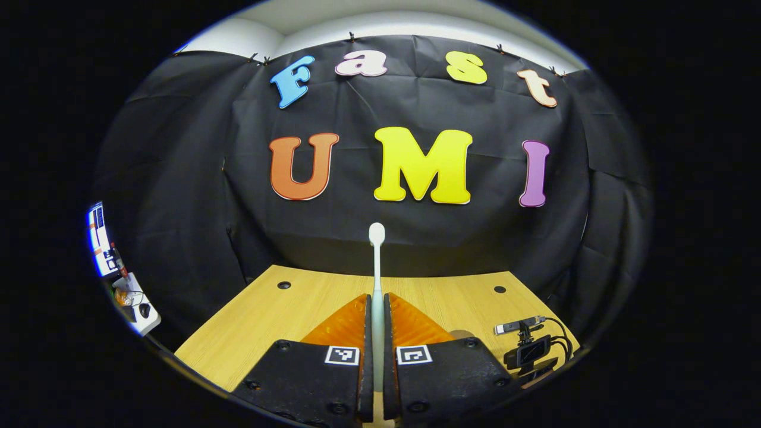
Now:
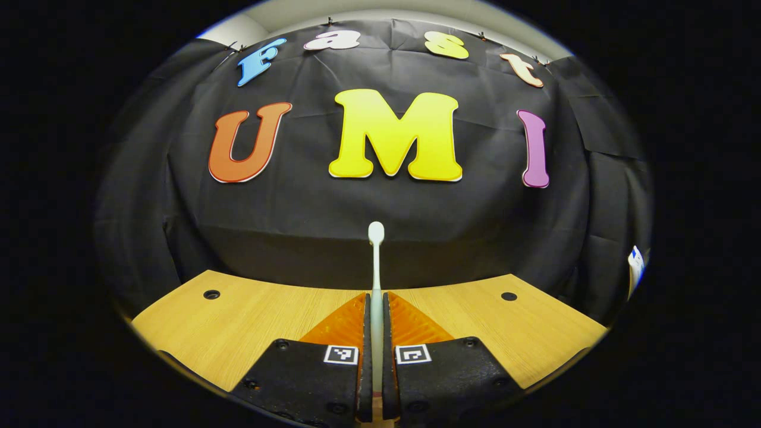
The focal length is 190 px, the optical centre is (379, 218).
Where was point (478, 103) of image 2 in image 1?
[490, 134]
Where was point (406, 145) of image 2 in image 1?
[429, 177]
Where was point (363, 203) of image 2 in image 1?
[398, 218]
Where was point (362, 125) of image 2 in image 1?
[398, 161]
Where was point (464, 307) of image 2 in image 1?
[464, 293]
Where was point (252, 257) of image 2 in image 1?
[315, 255]
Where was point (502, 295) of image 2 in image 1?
[494, 288]
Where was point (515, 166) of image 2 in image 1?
[514, 191]
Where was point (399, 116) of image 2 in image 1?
[425, 153]
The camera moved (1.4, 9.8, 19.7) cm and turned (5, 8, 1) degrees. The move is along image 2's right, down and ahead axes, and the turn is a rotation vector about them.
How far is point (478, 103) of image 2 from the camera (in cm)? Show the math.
Same point in image 1: (490, 134)
Lens distortion: too large to triangulate
Depth ~ 41.6 cm
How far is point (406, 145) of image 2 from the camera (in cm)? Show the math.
Same point in image 1: (429, 177)
Lens distortion: too large to triangulate
Depth ~ 42.2 cm
